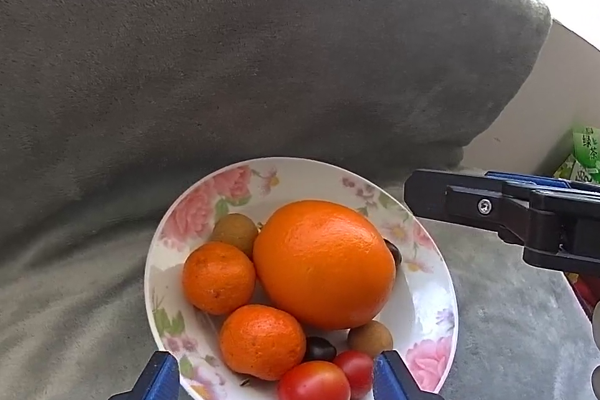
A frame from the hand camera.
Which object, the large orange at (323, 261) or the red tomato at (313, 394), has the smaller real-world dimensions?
red tomato

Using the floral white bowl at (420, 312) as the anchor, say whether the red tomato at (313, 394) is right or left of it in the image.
left

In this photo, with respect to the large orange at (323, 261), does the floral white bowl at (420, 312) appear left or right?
right

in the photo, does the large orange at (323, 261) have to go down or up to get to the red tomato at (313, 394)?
down

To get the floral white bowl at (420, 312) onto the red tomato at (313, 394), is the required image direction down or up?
down

